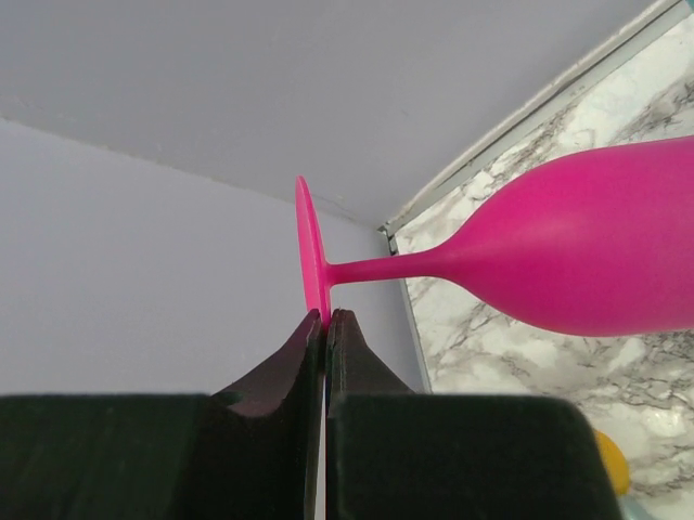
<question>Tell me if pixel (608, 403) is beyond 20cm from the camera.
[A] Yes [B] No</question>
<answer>A</answer>
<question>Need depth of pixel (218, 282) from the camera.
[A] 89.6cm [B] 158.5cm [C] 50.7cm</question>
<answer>C</answer>
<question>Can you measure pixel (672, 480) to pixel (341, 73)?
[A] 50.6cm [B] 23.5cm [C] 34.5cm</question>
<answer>A</answer>
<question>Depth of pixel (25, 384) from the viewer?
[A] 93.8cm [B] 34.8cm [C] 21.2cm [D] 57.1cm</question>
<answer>B</answer>
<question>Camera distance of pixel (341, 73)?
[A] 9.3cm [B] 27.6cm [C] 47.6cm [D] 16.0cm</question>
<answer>C</answer>
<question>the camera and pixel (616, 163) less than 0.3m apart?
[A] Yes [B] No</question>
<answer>A</answer>
